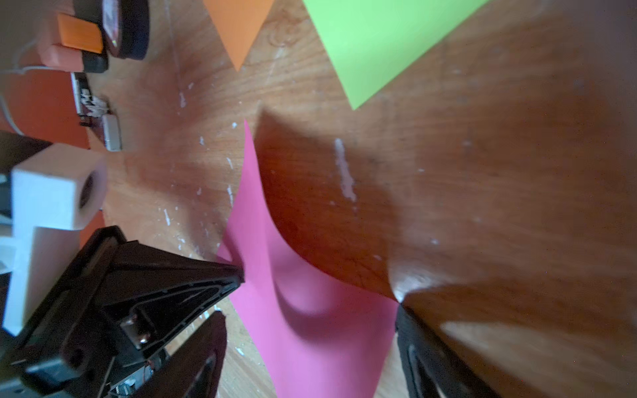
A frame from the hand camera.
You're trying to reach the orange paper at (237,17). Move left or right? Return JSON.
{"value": "left"}
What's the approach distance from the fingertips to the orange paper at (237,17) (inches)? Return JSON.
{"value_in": 4.1}
